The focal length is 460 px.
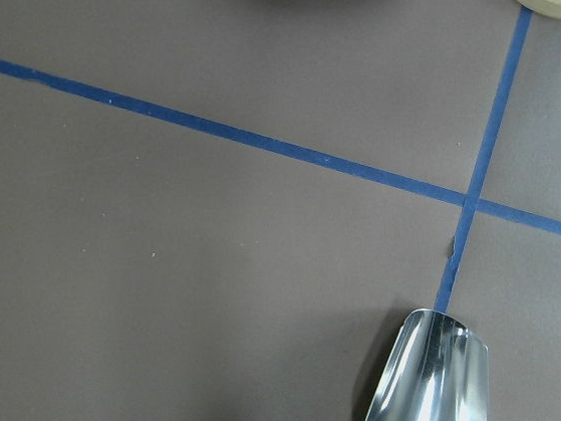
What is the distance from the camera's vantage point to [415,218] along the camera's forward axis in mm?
362

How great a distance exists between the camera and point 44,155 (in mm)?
350

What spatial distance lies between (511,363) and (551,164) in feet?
0.529

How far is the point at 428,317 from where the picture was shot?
0.357 m

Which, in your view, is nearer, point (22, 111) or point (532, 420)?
point (22, 111)

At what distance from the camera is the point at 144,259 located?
35.6 cm

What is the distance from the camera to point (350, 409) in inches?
14.41

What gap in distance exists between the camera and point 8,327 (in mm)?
354

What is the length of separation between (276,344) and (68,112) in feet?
0.776

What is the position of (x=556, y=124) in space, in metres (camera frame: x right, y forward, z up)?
(0.219, 0.363, 0.068)

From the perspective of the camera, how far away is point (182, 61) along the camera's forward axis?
1.149ft

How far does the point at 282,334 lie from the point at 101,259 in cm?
14.9

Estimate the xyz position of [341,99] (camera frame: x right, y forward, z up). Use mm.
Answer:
(47, 356, 85)

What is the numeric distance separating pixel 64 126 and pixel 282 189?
170 mm

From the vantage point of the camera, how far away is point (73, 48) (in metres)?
0.347

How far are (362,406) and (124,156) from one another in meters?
0.266

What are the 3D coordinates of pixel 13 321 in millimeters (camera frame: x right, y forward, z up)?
(-201, 354, -83)

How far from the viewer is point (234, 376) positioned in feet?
1.189

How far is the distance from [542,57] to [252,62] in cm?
22.9
